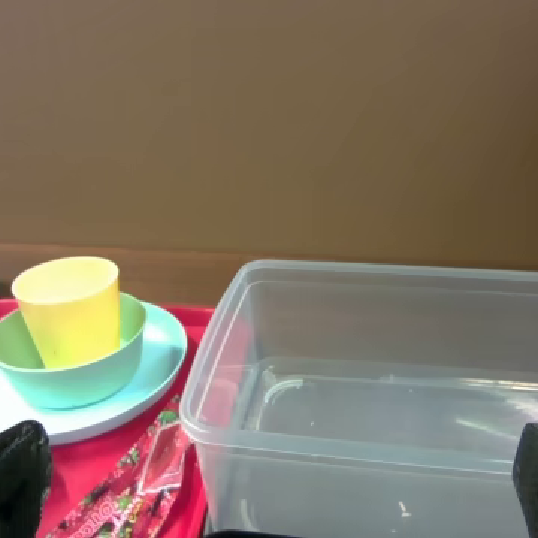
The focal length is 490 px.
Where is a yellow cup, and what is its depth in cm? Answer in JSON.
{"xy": [59, 305], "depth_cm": 33.2}
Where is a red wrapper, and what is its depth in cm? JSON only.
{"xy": [123, 510], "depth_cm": 27.6}
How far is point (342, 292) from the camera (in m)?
0.36
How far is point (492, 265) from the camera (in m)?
0.60
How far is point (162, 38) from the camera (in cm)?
53.0
